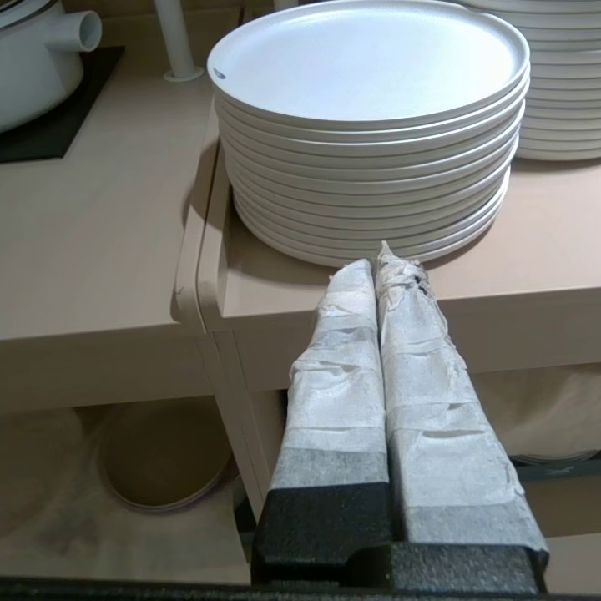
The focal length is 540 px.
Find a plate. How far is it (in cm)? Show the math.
Pixel: (345, 63)
Endpoints: (208, 64), (524, 64)
Apparent span = 524 - 208 = 316 px
Actual span ~ 22.7 cm
Depth = focal length * actual span / apparent span = 540 * 22.7 / 316 = 38.8 cm
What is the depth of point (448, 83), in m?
0.355
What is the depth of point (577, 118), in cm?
46.5
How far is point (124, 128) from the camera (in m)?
0.604
